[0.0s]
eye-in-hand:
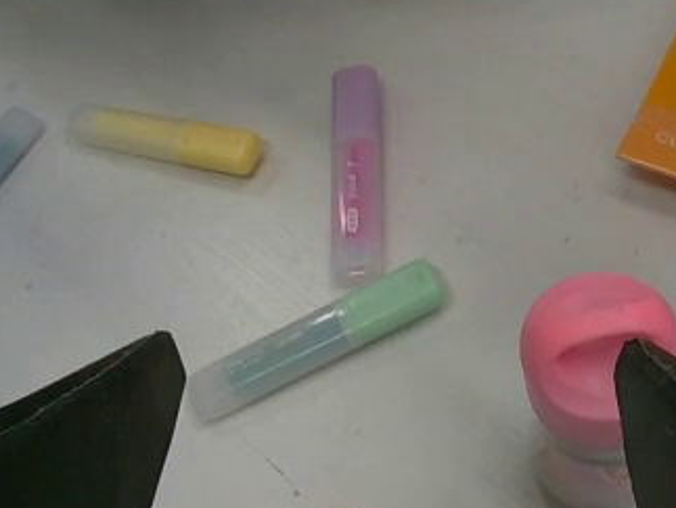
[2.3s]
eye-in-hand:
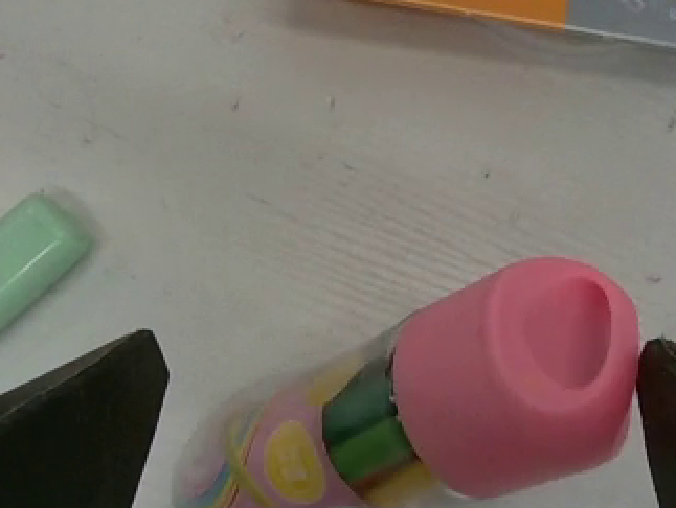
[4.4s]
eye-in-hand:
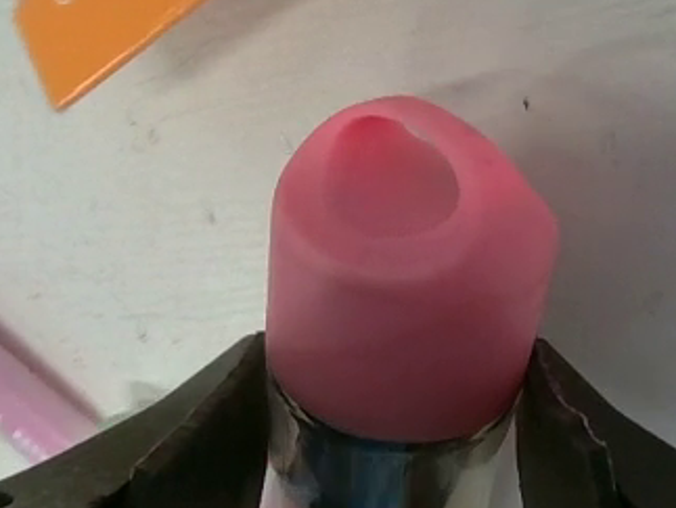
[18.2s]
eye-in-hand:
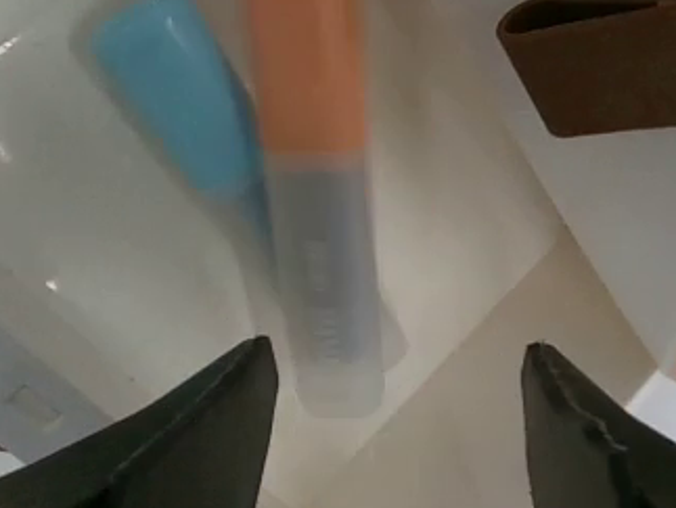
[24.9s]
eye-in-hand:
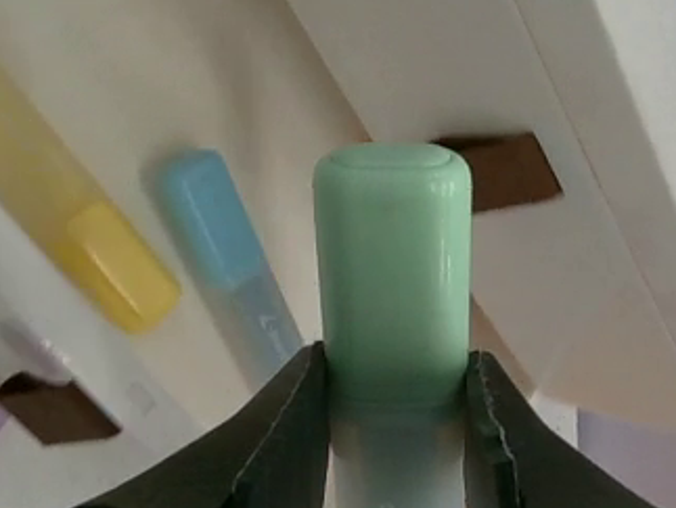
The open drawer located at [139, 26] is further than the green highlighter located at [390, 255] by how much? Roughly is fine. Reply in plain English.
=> I'd say 0.15 metres.
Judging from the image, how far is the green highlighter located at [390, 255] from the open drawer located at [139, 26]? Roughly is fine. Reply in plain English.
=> It comes to 0.18 metres.
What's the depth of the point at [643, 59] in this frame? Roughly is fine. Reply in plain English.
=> Maybe 0.17 metres.
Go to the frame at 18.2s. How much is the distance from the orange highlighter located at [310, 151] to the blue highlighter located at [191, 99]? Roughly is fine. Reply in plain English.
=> roughly 0.03 metres
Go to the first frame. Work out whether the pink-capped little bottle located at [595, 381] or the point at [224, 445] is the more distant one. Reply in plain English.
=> The point at [224, 445], by depth.
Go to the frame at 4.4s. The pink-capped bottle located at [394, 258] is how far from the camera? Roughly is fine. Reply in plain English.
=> Its depth is about 0.12 metres.
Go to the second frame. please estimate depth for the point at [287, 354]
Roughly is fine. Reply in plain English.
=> Looks like 0.25 metres.
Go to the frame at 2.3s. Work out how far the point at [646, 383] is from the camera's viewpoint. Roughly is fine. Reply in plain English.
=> I'd say 0.14 metres.
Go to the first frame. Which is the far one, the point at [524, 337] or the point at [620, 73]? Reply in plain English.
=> That would be the point at [620, 73].
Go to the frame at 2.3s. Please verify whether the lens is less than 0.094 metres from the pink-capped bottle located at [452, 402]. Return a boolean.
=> false
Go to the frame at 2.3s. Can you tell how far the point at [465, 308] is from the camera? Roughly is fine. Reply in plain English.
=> The point at [465, 308] sits about 0.15 metres away.
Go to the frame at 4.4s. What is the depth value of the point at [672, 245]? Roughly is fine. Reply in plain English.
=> Estimated at 0.14 metres.
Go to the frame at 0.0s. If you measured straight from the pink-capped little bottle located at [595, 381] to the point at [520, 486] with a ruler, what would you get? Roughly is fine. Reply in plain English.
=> About 0.13 metres apart.
